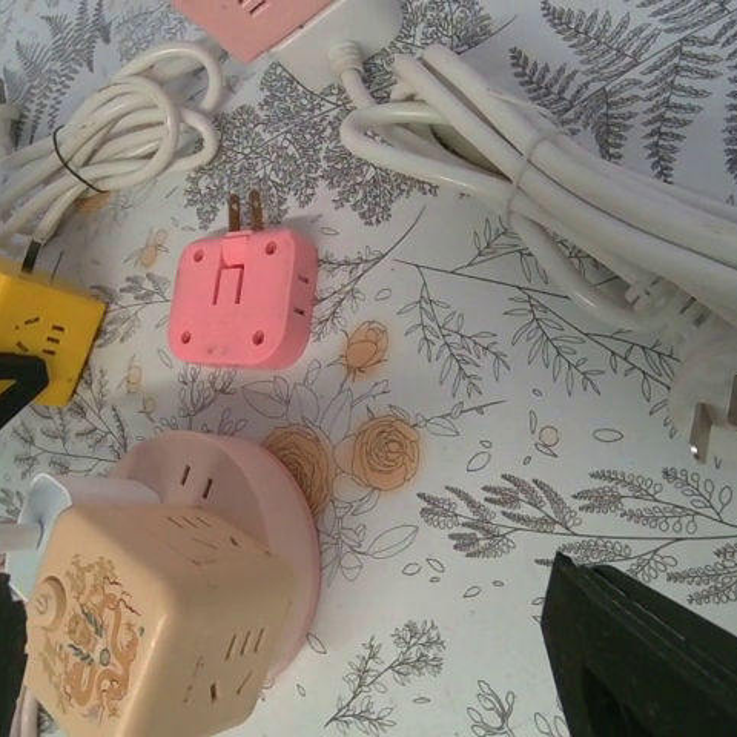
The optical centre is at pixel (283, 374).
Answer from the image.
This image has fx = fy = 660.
Operator: Estimate the yellow cube adapter's position minus the fingertip point, component-wise along the camera axes x right, y down, z forward, in cm.
Robot: (-13.0, -6.1, 20.3)
Operator: What translation vector, in cm, points from the camera to the pink plug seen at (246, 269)? Axes: x right, y down, z forward.
Robot: (-1.5, -4.2, 26.6)
